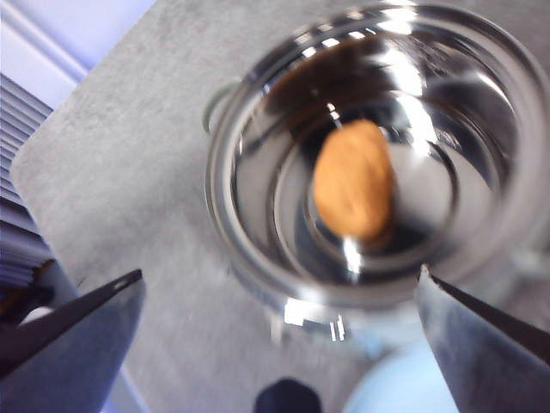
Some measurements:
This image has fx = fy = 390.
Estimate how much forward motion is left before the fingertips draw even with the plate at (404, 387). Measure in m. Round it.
0.12 m.
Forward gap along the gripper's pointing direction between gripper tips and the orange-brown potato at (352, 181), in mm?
156 mm.
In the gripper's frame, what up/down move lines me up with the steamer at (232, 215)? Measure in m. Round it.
Down 0.04 m.
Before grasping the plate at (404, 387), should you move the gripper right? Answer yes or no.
Yes.
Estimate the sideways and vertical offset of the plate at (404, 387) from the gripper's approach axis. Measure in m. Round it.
Right 0.10 m / down 0.17 m.
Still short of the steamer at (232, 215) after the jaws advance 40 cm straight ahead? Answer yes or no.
No.
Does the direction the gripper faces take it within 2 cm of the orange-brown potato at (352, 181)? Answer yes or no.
No.
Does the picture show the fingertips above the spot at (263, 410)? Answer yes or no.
Yes.
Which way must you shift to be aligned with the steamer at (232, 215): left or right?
Left.
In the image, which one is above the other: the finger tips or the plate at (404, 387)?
The finger tips.
